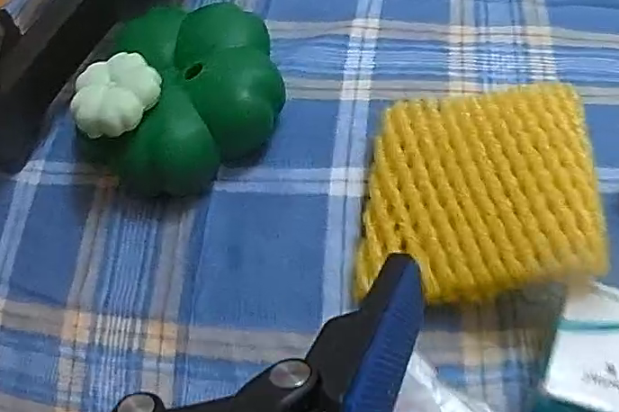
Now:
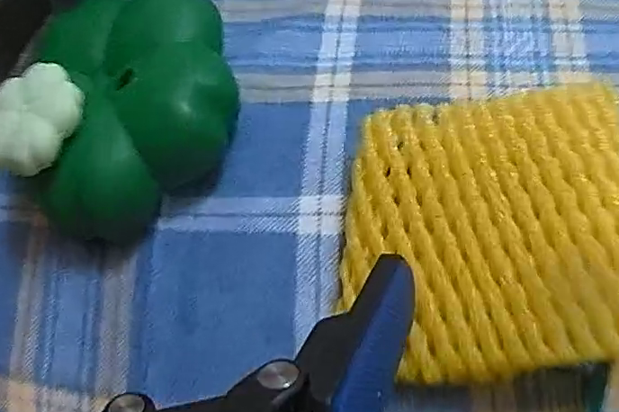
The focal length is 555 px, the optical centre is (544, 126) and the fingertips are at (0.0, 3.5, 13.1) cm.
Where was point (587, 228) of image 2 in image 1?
[551, 182]
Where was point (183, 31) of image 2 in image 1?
[237, 39]
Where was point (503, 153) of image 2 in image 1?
[490, 131]
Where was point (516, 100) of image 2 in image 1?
[501, 96]
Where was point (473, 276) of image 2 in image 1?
[466, 216]
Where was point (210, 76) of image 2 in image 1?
[265, 73]
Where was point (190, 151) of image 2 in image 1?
[247, 128]
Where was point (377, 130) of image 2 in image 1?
[395, 116]
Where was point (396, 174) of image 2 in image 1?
[409, 146]
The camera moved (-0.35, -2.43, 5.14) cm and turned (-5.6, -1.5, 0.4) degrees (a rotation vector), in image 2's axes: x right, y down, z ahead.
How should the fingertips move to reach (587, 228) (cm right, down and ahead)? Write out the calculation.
Match in image 1: (551, 182)
Lens distortion: small
Without the rotation = (551, 182) rotated by (5.6, 1.5, -0.4) degrees = (566, 127)
Parallax in y = 127 - 228 = -101 px
Pixels from centre = 127 - 126 = 1 px
Depth = (focal length * move down - pixels from centre * move ahead) / parallax = (555 * (-2.43) - 1 * 5.14) / (-101) = (-1348.65 - 5.14) / (-101) = -1353.79 / (-101) = 13.4 cm
Right of the camera = (x - centre x) * depth / focal length = (587 - 544) * 13.4 / 555 = 1.0 cm
Down from the camera = (y - centre y) * depth / focal length = (228 - 126) * 13.4 / 555 = 2.5 cm
From the fingertips = (right, down, depth) - fingertips = (1.0, 2.5, 13.4) - (0.0, 3.5, 13.1) = (1.0, -1.0, 0.3) cm
Would the fingertips close on that exact spot? maybe
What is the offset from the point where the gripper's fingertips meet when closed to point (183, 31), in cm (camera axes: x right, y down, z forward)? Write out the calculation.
Match in image 1: (237, 39)
Lens distortion: too large to triangulate
Estimated depth ≈ 15.0 cm
Right of the camera ≈ -11.7 cm
Down from the camera ≈ -3.1 cm
From the fingertips = (right, down, depth) - fingertips = (-11.7, -3.1, 15.0) - (0.0, 3.5, 13.1) = (-11.7, -6.6, 1.9) cm
Would the fingertips close on that exact spot? no
